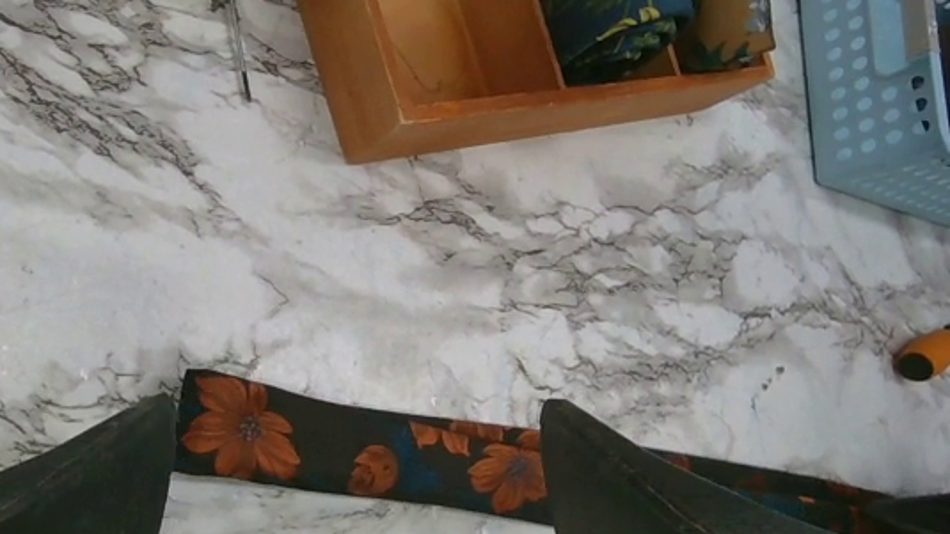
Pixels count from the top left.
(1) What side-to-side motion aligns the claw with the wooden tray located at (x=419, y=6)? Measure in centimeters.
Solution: I'd say 2.2 cm to the right.
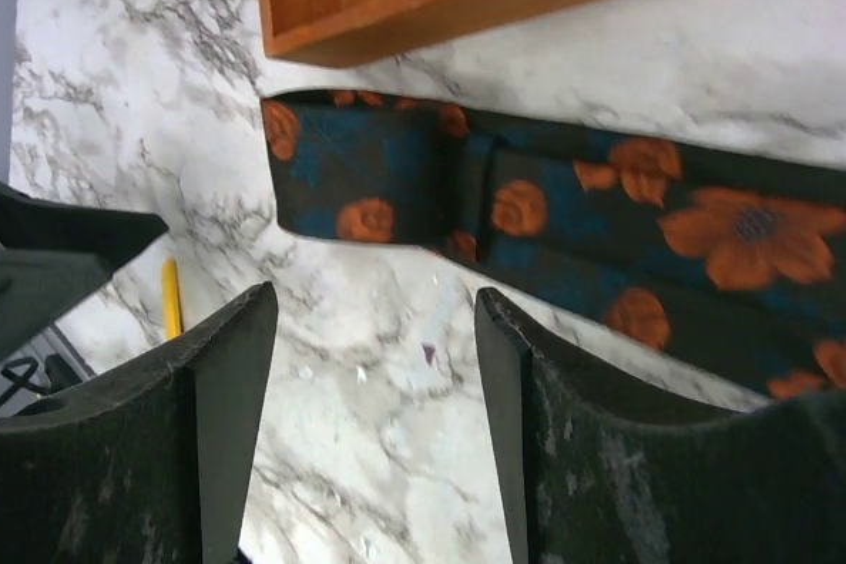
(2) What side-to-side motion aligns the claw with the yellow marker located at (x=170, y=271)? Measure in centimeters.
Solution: I'd say 14.6 cm to the left.
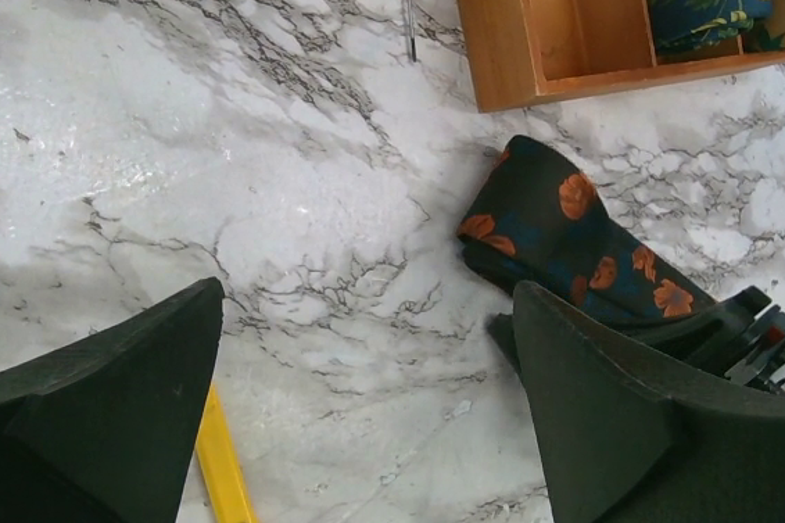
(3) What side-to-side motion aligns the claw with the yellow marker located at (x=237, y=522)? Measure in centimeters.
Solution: I'd say 5.9 cm to the left.
